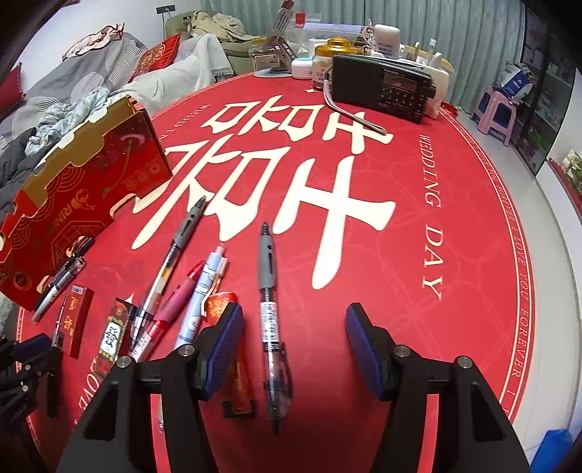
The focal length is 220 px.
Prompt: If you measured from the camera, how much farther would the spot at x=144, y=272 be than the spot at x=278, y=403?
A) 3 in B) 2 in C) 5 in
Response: B

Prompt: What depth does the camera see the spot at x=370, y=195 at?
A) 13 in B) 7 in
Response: B

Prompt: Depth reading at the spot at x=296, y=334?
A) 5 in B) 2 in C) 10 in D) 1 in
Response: A

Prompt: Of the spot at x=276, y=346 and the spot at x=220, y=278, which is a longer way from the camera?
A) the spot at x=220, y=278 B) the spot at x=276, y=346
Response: A

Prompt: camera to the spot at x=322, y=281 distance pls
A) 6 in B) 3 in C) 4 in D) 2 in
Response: A

